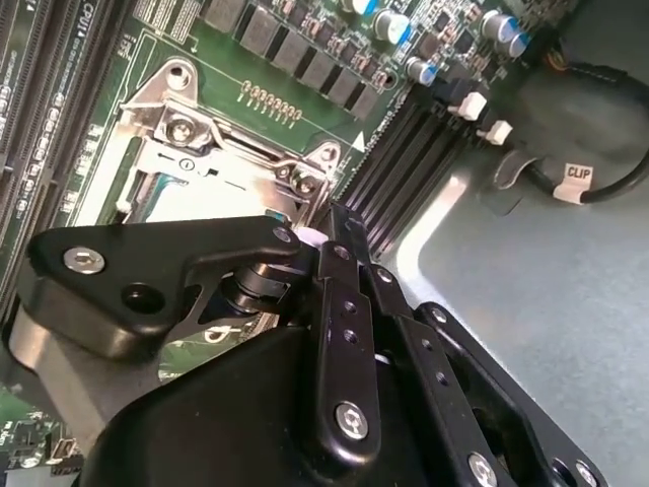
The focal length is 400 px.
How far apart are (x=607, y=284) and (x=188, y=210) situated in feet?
0.455

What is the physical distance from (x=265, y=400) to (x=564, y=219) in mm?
129

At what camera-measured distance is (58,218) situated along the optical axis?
0.119 m

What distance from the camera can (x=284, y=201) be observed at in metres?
0.142

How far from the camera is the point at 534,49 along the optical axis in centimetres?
15.2

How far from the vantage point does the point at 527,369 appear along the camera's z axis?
14.2 centimetres

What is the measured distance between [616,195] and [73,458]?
0.808 feet

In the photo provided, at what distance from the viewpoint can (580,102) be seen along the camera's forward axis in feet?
0.473

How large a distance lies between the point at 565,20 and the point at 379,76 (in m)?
0.080

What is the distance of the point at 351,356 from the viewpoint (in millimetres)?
77

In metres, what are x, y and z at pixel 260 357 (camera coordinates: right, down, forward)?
(-0.012, 0.021, 0.075)

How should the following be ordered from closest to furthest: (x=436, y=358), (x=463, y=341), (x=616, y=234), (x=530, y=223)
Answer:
(x=436, y=358) → (x=463, y=341) → (x=616, y=234) → (x=530, y=223)

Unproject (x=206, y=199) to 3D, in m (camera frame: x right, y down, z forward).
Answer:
(-0.038, -0.014, 0.129)

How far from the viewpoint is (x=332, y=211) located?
146 mm

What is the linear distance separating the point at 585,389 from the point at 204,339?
146 mm

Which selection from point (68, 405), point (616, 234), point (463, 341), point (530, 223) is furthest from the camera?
point (530, 223)

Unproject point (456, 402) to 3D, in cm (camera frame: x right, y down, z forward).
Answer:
(2.6, 3.1, 7.7)

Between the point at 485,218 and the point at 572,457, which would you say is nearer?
the point at 572,457

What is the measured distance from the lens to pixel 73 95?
103mm

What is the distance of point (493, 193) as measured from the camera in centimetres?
16.9

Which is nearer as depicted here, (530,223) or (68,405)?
(68,405)

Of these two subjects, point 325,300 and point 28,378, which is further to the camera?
point 325,300

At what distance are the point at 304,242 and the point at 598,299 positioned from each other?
0.098m
